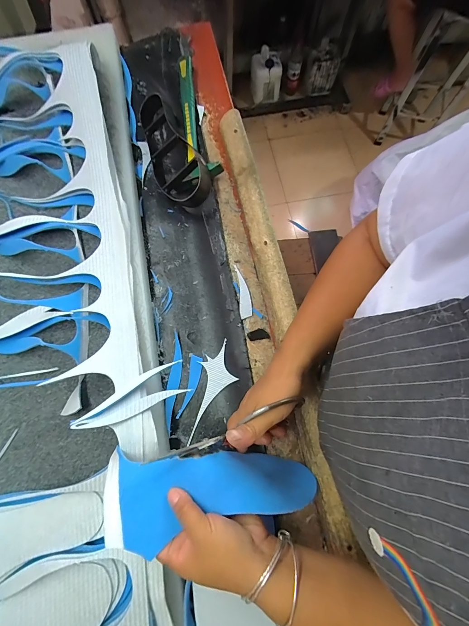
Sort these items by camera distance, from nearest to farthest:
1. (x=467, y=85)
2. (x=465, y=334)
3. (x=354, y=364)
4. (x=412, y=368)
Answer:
(x=465, y=334) → (x=412, y=368) → (x=354, y=364) → (x=467, y=85)

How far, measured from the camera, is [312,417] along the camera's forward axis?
37.4 centimetres

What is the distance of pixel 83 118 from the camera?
45.5 cm

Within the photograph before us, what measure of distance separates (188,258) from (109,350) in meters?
0.205

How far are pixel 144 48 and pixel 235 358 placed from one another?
67.1cm

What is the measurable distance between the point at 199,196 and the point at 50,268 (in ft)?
0.906

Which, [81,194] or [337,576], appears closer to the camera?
[337,576]

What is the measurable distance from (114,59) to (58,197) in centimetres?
33.2

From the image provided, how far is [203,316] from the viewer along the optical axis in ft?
1.514

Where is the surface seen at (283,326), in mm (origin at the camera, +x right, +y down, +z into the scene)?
(74, 21, 413)

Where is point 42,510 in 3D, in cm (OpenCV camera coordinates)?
(-24.2, 25.0, 34.4)

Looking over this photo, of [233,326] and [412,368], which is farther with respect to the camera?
[233,326]

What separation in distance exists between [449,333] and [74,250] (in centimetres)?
48.3

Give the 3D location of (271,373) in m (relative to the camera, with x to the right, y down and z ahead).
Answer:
(0.043, 0.070, 0.316)

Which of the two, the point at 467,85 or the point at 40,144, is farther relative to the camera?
the point at 467,85

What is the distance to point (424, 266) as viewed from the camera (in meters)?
0.204

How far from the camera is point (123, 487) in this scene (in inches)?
12.29

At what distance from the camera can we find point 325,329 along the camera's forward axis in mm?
323

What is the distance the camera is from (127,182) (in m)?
0.500

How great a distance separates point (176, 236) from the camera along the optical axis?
501 mm

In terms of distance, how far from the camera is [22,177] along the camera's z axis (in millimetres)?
487

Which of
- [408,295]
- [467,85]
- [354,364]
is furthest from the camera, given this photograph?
[467,85]

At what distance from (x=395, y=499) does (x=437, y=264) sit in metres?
0.166
